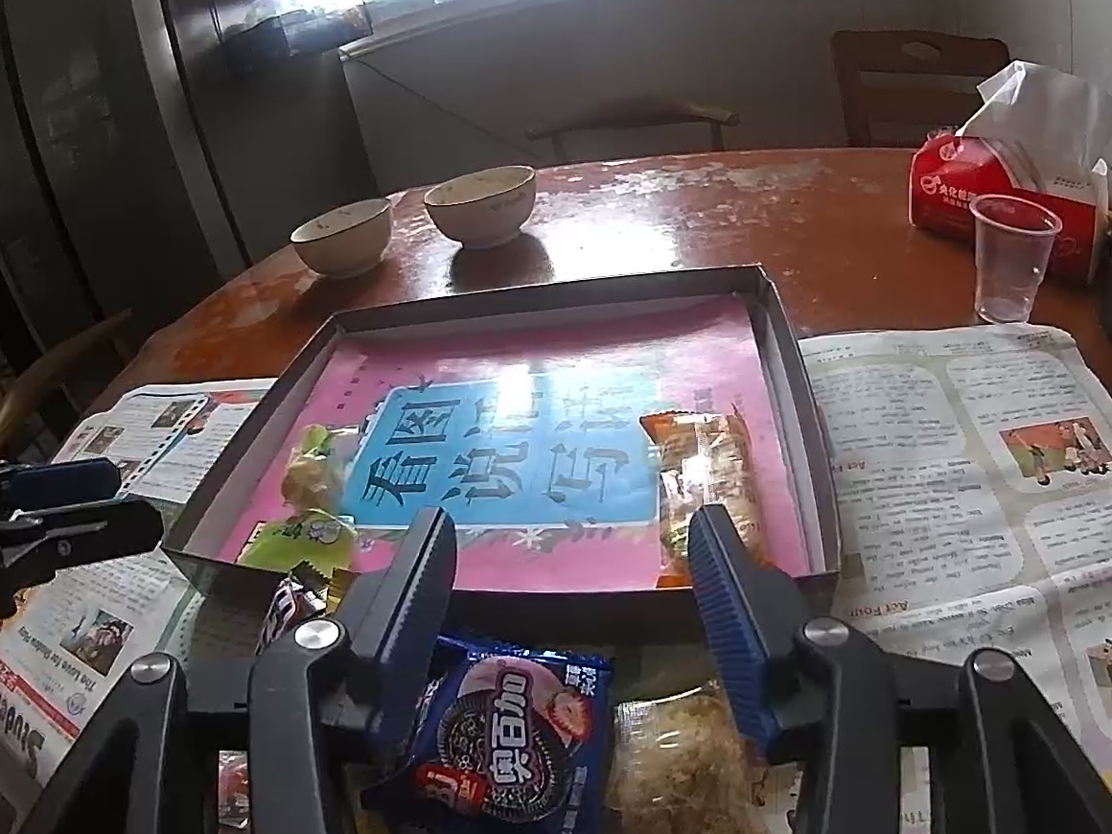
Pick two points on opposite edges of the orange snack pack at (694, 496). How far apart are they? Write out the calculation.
Physical size ≈ 3.7 cm
Endpoints: (658, 500), (755, 490)
Size in the image = √((755 − 658)² + (500 − 490)²) = 98 px
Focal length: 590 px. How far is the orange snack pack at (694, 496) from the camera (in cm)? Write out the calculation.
Depth = focal length × physical size / size in the image = 590 × 3.7 / 98 = 22.3 cm
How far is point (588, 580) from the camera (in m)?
0.223
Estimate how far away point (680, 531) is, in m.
0.206
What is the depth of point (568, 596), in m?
0.185
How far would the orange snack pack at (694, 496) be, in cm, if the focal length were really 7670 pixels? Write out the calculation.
Depth = focal length × physical size / size in the image = 7670 × 3.7 / 98 = 289.6 cm
